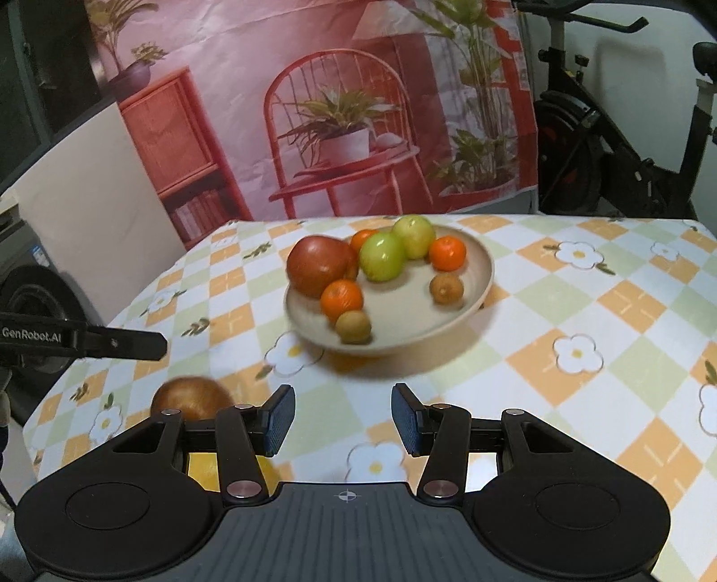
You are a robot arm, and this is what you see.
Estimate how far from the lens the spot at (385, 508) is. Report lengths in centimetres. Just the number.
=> 5.0
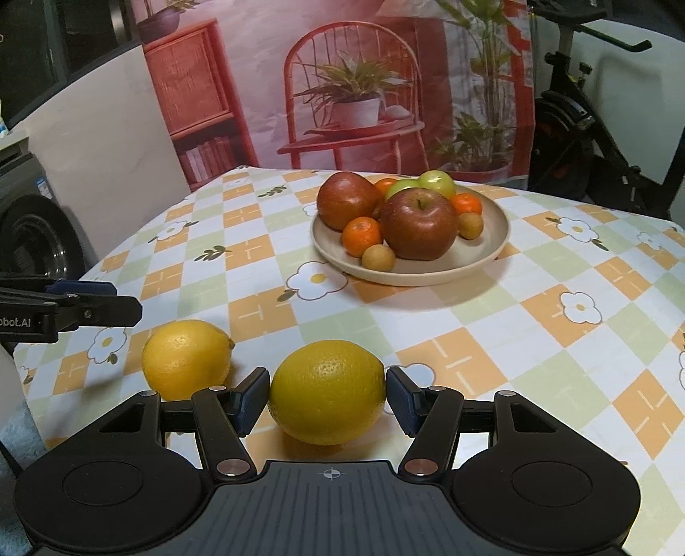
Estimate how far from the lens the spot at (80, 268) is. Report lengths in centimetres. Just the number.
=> 96.5
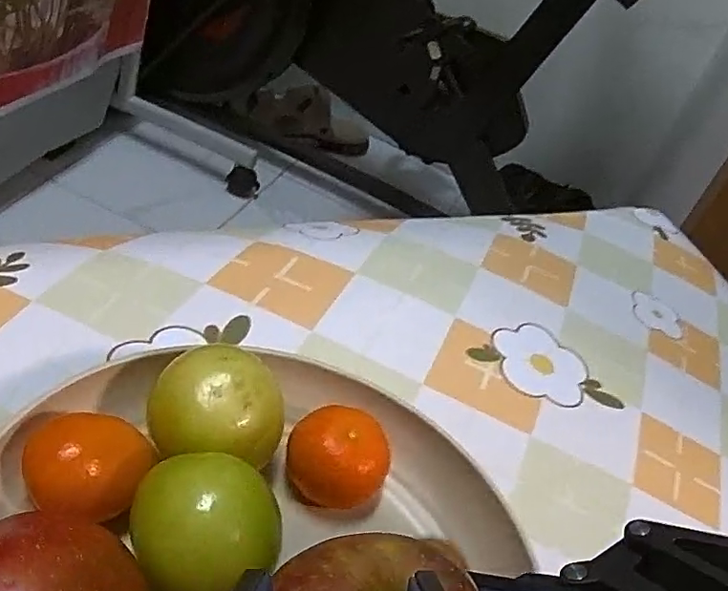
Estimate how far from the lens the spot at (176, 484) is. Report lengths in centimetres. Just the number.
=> 19.2
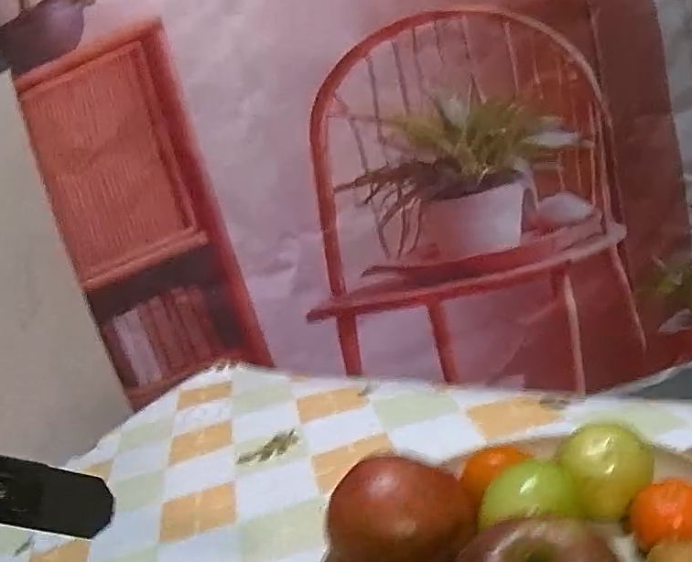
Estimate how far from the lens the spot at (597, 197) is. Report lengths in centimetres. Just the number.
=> 91.3
